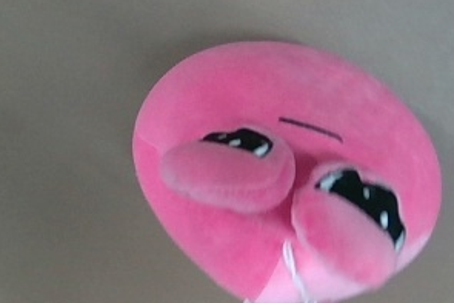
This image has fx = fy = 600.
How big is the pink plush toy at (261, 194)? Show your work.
Physical span ≈ 14.2 cm
Edges: (195, 261), (376, 80)
Apparent span = √((376 − 195)² + (261 − 80)²) = 256 px
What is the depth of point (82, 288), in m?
0.472
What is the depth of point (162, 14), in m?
0.414
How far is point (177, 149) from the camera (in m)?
0.262
